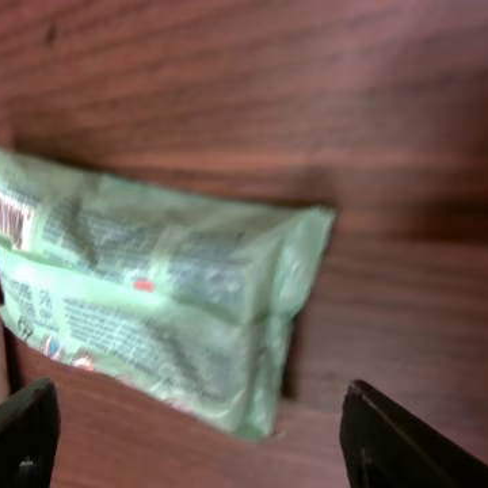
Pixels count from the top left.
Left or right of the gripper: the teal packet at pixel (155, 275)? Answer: Left.
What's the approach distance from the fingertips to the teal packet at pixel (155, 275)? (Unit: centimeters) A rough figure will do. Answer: 5 centimeters.
